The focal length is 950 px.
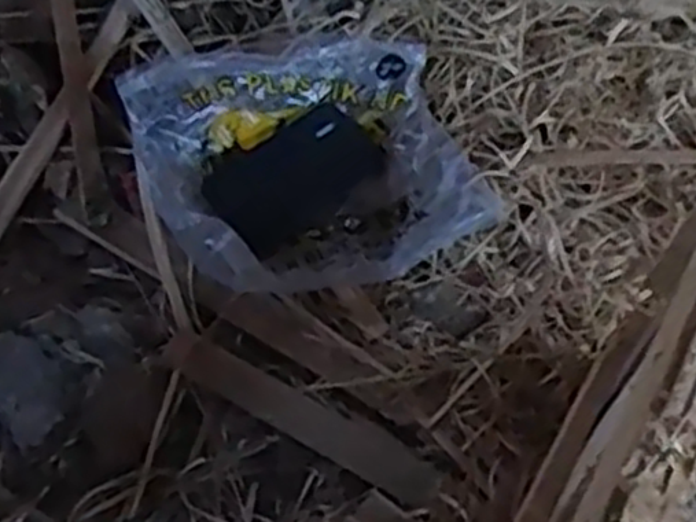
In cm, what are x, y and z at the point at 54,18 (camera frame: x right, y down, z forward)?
(-28.2, -23.3, 90.9)

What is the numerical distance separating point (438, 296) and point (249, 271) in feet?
0.517

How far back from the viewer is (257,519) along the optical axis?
68.3 centimetres

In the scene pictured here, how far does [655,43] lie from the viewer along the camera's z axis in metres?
0.837

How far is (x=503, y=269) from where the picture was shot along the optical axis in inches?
30.44

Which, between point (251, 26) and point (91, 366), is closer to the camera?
point (91, 366)

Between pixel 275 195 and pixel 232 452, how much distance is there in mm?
213

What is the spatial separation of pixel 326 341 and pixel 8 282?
0.888ft

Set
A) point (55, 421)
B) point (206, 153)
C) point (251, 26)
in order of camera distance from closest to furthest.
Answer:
point (55, 421) → point (206, 153) → point (251, 26)

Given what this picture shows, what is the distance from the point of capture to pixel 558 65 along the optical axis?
0.840 metres

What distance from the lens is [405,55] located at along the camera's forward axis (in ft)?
2.830

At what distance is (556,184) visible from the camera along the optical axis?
0.806 m

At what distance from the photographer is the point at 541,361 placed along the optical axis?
73.5cm

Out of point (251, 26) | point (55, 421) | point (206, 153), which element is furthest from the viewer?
point (251, 26)

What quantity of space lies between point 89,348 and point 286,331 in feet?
0.512

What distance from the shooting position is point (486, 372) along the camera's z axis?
71.0 cm

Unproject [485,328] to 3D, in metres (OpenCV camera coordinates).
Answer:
(0.108, 0.053, 0.750)

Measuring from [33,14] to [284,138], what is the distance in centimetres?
30.0

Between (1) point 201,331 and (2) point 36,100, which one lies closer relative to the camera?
(1) point 201,331

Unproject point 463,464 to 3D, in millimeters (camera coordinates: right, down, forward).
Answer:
(81, 144, 674)

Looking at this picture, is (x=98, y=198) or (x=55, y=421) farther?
(x=98, y=198)

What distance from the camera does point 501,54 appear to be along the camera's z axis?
2.798 feet

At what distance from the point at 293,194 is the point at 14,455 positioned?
29.7 centimetres
